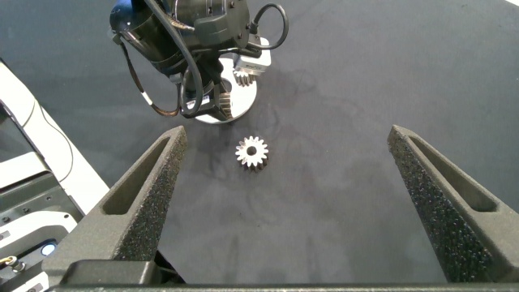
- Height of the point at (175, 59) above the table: 0.177 m.
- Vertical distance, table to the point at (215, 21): 0.219 m.
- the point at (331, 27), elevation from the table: 0.000 m.
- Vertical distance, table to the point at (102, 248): 0.334 m.
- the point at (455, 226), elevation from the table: 0.318 m.
